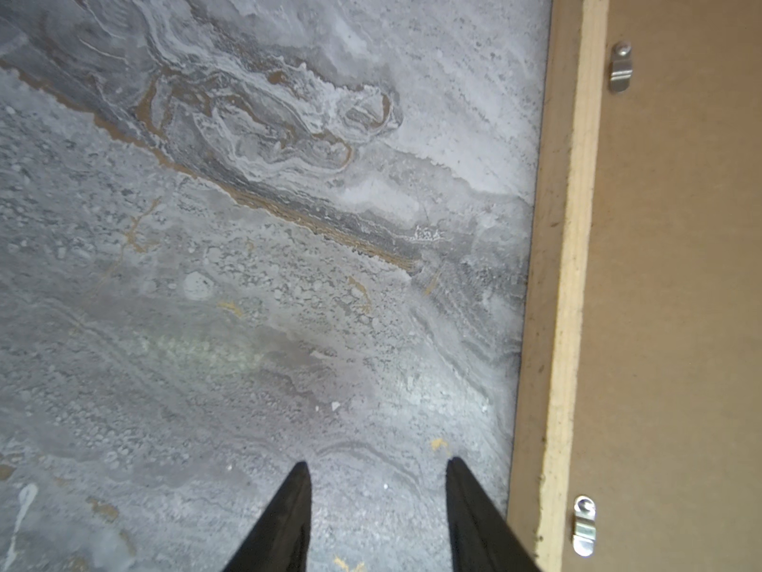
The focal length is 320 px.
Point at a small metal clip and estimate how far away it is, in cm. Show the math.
Pixel: (620, 60)
Opposite edges: (620, 92), (622, 41)
Apparent span = sqrt((622 - 620)^2 + (92 - 41)^2) = 51 px
Actual span ≈ 2.4 cm
Depth = focal length * actual span / apparent span = 320 * 2.4 / 51 = 15.1 cm
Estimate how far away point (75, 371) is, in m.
0.114
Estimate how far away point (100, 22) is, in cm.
11.4
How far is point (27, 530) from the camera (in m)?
0.111
